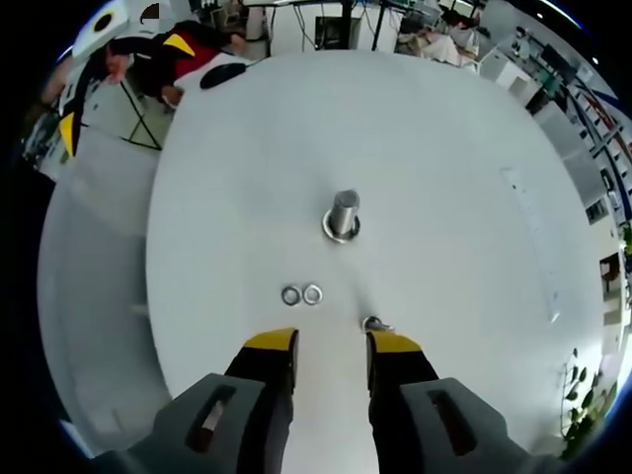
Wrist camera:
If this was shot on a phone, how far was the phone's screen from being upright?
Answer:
71°
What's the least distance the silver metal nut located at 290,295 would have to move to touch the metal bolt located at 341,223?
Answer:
5.6 cm
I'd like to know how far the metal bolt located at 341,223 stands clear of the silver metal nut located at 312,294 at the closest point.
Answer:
4.4 cm
